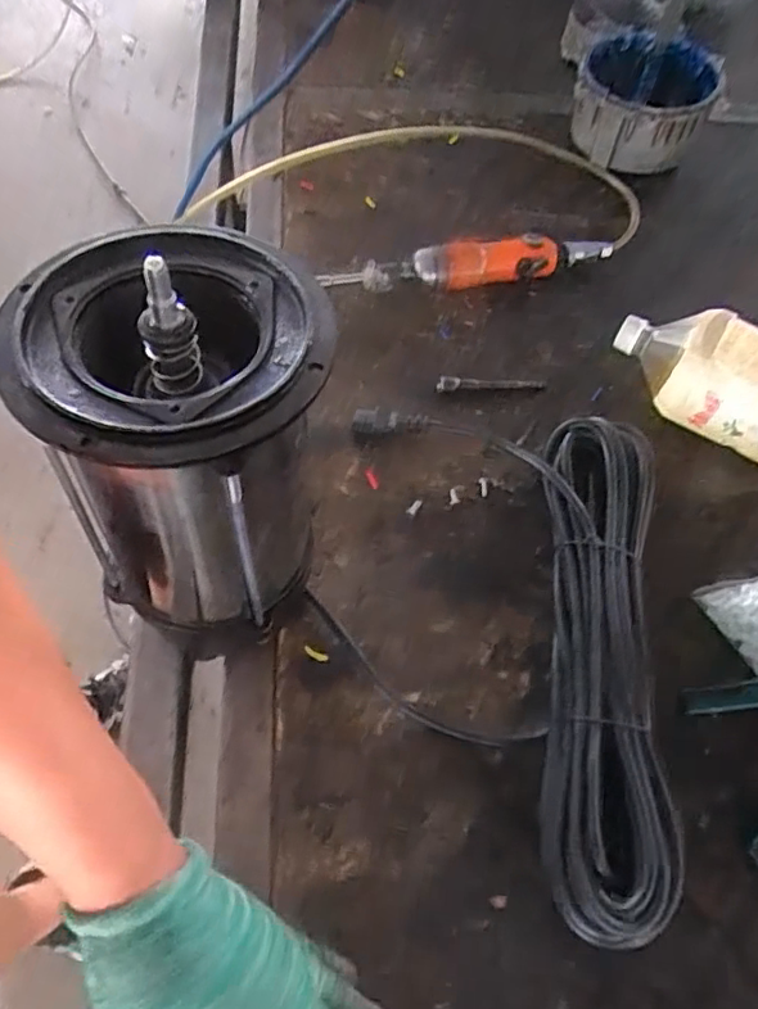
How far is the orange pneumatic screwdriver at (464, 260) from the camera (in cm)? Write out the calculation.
Edge pixels: (320, 284), (614, 243)
Actual size across the view ~ 28.5 cm
Size in pixels = sqrt((614 - 320)**2 + (284 - 243)**2) = 297 px
Focal length ~ 720 px
Distance from the camera = focal length * actual size / size in pixels = 720 * 28.5 / 297 = 69.1 cm
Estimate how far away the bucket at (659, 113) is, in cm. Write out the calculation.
Edge pixels: (573, 91), (721, 91)
Actual size across the view ~ 16.1 cm
Size in pixels = 721 - 573 = 148 px
Distance from the camera = focal length * actual size / size in pixels = 720 * 16.1 / 148 = 78.3 cm
